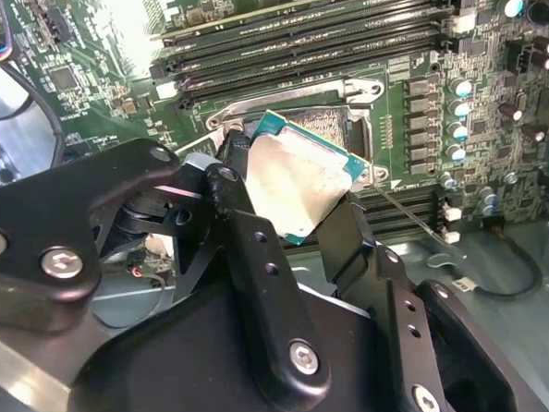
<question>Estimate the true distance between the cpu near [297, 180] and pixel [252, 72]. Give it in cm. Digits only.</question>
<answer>8.5</answer>
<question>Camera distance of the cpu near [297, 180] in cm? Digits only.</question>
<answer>14.2</answer>
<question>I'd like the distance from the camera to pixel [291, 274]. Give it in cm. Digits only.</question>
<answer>8.0</answer>
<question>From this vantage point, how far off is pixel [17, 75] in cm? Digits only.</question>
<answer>19.0</answer>
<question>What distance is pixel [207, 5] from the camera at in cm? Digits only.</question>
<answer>17.9</answer>
